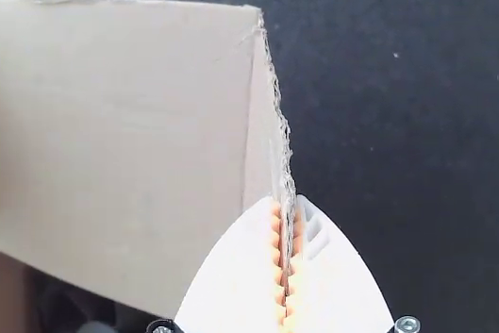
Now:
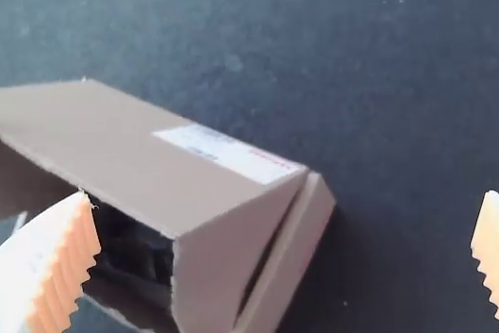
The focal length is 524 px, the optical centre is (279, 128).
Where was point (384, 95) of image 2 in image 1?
[378, 203]
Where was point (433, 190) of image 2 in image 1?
[440, 326]
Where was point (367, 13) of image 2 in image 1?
[352, 73]
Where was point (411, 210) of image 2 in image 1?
out of view
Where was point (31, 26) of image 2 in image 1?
out of view
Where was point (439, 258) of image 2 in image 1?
out of view
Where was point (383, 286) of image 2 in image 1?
out of view
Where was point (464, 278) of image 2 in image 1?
out of view
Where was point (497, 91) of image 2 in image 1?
out of view
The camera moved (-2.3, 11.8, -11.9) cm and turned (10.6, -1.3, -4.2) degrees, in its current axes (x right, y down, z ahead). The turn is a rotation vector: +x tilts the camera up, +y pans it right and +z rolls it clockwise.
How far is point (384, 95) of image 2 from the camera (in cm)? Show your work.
In image 1: (378, 203)
Lens distortion: small
Without the rotation = (378, 203) rotated by (-10.6, 1.3, 4.2) degrees = (386, 314)
Shift in y = 314 − 95 = 219 px
Pixels from centre = 314 − 128 = 186 px
Depth = (focal length × move down − pixels from centre × move ahead) / shift = (524 × 11.8 − 186 × (-11.9)) / 219 = (6183.2 − (-2213.4)) / 219 = 8396.6 / 219 = 38.3 cm
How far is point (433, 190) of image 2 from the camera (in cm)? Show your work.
In image 1: (440, 326)
Lens distortion: too large to triangulate
Depth by eye ≈ 34.8 cm
